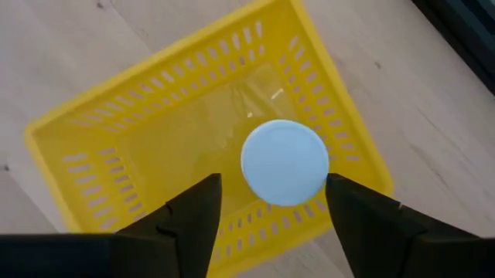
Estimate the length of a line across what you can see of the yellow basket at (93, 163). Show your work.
True size ≈ 15.0 cm
Opposite edges: (72, 230), (344, 87)
Apparent size = √((344 − 72)² + (230 − 87)²) = 307 px
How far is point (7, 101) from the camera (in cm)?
18.2
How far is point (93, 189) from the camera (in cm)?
14.4
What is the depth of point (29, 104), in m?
0.182
